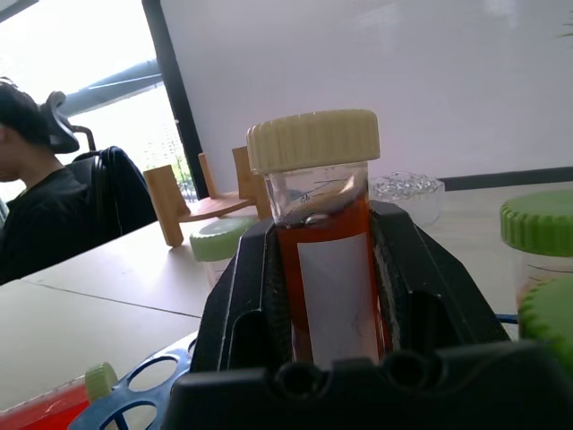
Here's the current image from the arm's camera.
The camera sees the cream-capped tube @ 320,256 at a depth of 82mm.
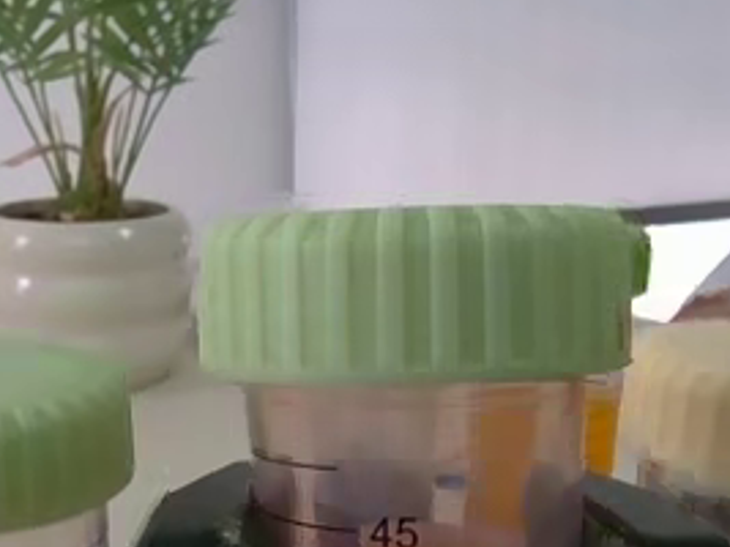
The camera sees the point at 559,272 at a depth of 76mm.
